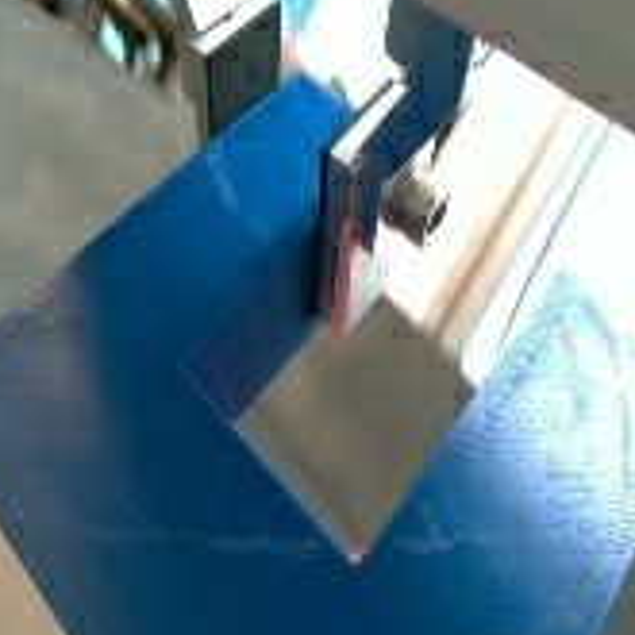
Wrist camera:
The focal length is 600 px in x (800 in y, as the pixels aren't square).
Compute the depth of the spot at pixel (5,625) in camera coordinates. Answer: 10.0in
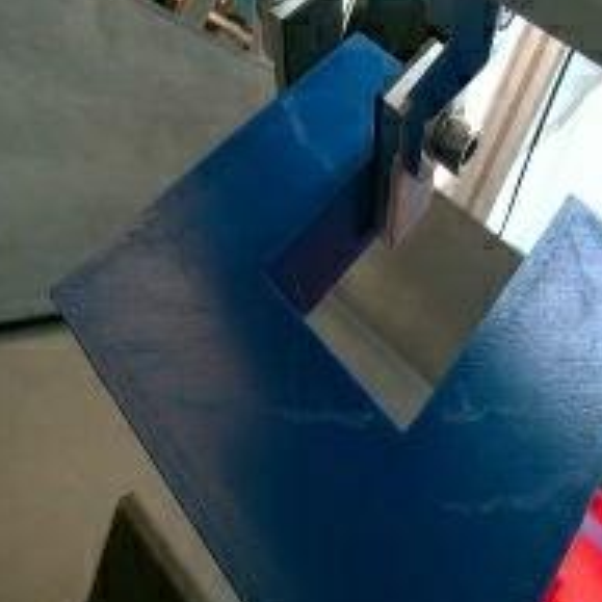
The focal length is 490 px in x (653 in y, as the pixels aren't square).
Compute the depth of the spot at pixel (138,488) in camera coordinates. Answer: 10.3in
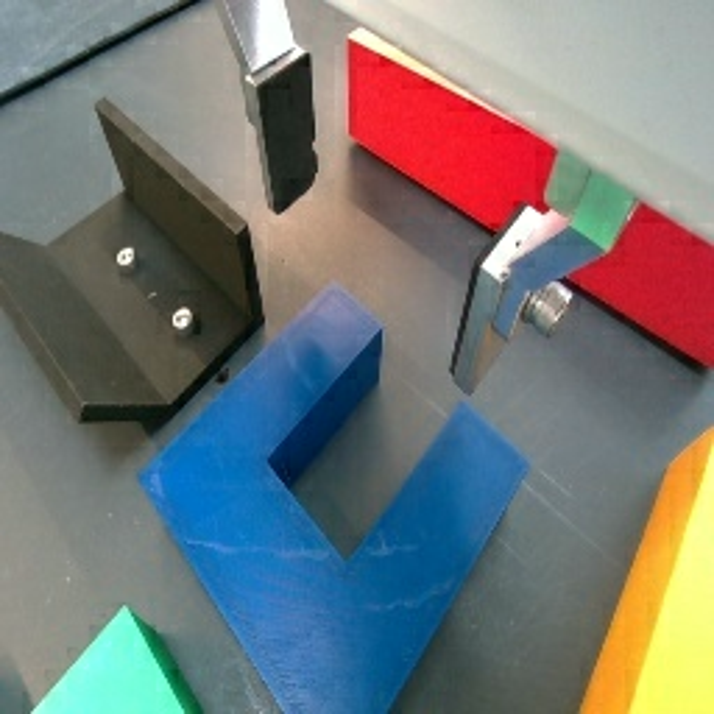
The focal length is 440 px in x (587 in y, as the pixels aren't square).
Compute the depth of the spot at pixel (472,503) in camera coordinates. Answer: 5.9in
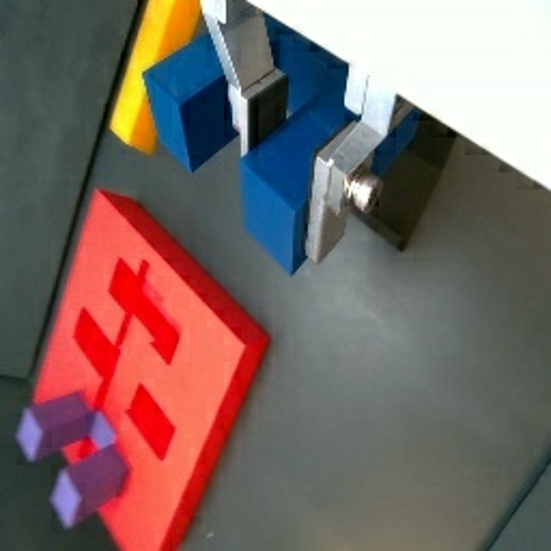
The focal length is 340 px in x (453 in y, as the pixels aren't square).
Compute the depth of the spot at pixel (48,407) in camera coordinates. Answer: 14.1in
